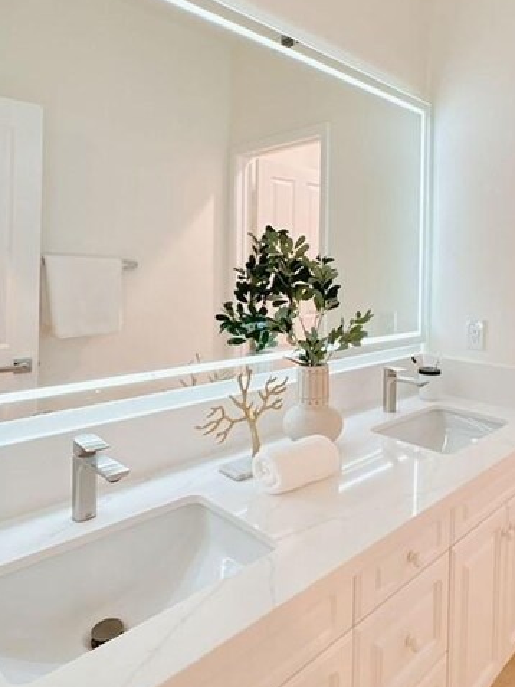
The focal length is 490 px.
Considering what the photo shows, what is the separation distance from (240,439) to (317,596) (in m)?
0.62

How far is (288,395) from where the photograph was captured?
1581 millimetres

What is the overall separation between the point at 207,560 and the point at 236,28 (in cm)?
138

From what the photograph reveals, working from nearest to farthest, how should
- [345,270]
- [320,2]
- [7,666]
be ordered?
1. [7,666]
2. [320,2]
3. [345,270]

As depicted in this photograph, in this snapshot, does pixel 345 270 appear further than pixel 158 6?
Yes

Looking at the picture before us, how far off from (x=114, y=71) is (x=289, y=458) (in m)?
1.04

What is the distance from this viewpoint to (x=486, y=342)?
1844 mm

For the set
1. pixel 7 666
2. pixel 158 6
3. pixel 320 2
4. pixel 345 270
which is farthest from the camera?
pixel 345 270

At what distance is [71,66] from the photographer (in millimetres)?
1145

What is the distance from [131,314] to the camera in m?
1.34

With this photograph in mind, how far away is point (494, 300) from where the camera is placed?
70.8 inches

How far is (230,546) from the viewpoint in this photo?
1095mm

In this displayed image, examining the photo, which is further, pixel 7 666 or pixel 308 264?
pixel 308 264

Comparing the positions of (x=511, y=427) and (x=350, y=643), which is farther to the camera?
(x=511, y=427)

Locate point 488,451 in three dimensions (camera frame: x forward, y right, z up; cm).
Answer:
(139, 67, -30)

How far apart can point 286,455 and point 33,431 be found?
55 centimetres

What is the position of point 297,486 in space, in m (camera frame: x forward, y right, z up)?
(1.18, 0.10, -0.31)

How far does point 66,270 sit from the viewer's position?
122 centimetres

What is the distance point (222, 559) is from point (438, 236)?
148cm

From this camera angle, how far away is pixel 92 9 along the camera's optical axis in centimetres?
113

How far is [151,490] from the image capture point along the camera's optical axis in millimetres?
1227

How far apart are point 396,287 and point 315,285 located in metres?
0.75

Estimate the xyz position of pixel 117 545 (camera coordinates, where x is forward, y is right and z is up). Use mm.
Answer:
(1099, -268, -387)
